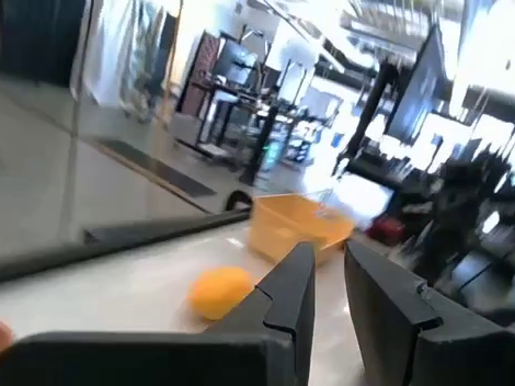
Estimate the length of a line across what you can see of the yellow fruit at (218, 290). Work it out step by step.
Physical size ≈ 6.5 cm
Opposite edges: (196, 313), (240, 268)
Size in pixels = sqrt((240 - 196)^2 + (313 - 268)^2) = 63 px
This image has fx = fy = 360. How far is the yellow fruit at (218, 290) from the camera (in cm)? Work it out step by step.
Distance = focal length * physical size / size in pixels = 360 * 6.5 / 63 = 37.1 cm
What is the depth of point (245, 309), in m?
0.07
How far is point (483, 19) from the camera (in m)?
2.83
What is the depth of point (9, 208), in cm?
207.5
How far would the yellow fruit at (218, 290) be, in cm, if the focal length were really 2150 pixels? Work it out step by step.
Distance = focal length * physical size / size in pixels = 2150 * 6.5 / 63 = 221.8 cm
